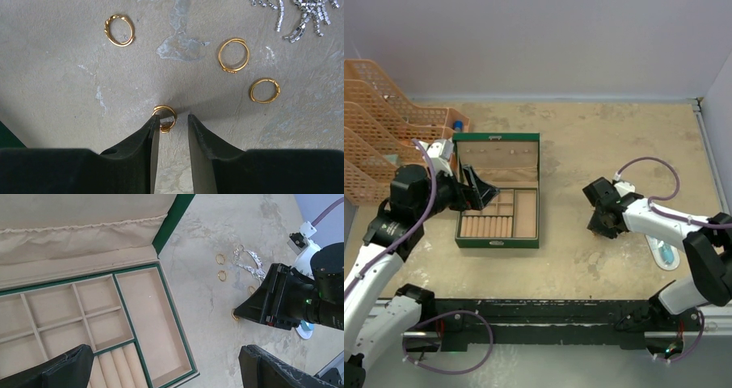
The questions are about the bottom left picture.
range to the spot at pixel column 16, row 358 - 25.7 centimeters
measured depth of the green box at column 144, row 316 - 34.2 centimeters
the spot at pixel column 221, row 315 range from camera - 47.0 centimeters
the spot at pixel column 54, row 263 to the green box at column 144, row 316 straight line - 12.3 centimeters
